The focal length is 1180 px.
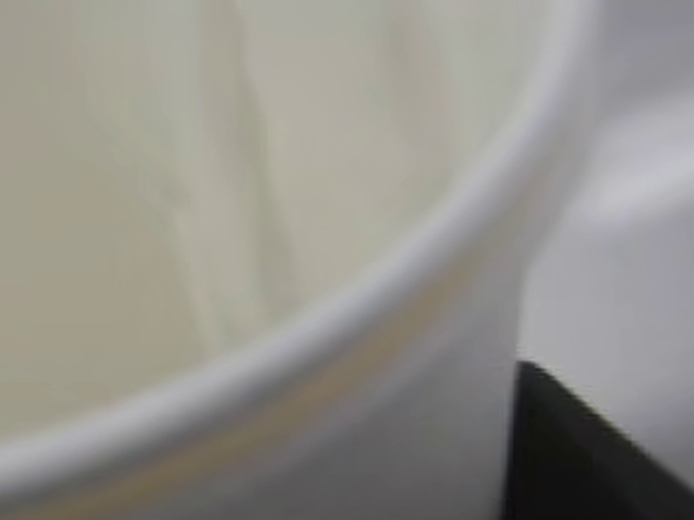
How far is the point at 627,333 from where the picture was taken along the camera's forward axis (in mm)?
212

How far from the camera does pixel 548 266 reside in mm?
228

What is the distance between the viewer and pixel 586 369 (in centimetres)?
20.7

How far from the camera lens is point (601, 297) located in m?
0.220

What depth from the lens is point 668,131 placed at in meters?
0.252

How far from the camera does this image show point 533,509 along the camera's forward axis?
10.1 centimetres

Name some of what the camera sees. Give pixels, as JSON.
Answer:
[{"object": "off-white cup", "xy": [20, 374]}]

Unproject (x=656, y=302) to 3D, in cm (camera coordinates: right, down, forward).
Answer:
(5.3, 0.7, 21.6)

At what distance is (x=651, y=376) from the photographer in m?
0.204

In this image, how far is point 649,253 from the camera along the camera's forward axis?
0.225 m
